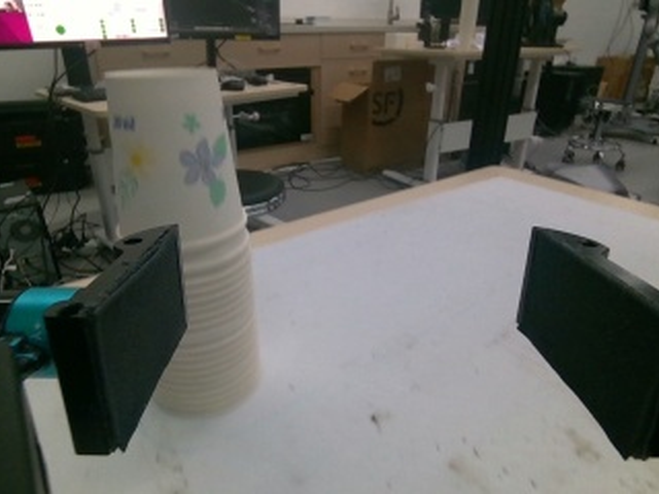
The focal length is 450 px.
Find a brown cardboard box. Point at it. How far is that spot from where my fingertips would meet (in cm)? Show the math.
Where the fingertips would meet: at (351, 276), depth ~ 11.4 cm
Brown cardboard box: at (388, 106), depth ~ 263.5 cm
Forward = object depth - fingertip depth = 263.5 - 11.4 = 252.1 cm
Right of the fingertips ~ 43.1 cm
Down from the fingertips ~ -83.7 cm
Total distance = sqrt(forward**2 + right**2 + down**2) = sqrt(252.1**2 + 43.1**2 + (-83.7)**2) = 269.1 cm
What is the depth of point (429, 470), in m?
0.24
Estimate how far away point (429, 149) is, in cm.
236.1
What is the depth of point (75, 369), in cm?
6.6
